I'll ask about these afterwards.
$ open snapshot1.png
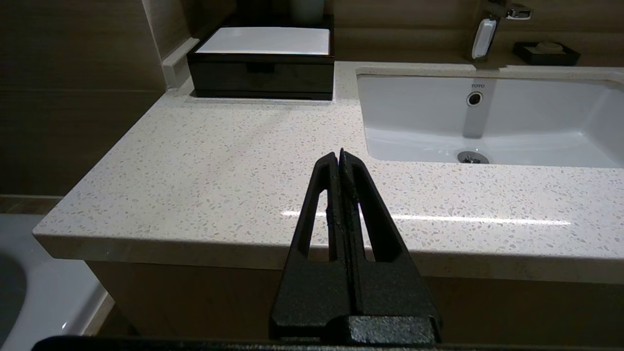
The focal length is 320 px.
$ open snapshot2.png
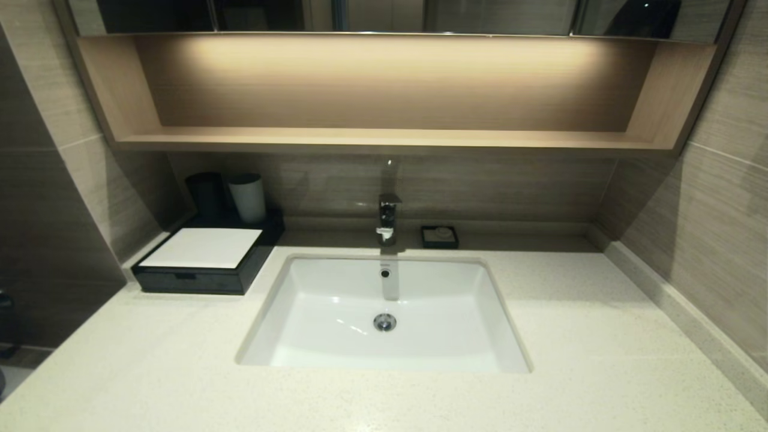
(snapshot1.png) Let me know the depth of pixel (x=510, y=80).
60.4 cm
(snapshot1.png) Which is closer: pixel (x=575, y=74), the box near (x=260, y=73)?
the box near (x=260, y=73)
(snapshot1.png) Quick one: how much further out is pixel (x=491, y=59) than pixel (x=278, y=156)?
25.0 cm
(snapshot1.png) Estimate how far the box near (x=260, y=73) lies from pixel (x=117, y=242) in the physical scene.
31.0 cm
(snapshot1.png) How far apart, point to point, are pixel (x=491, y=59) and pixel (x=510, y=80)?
6.5 cm
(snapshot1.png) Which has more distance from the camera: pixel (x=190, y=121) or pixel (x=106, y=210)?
pixel (x=190, y=121)
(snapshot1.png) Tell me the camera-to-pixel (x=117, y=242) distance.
29.2 cm
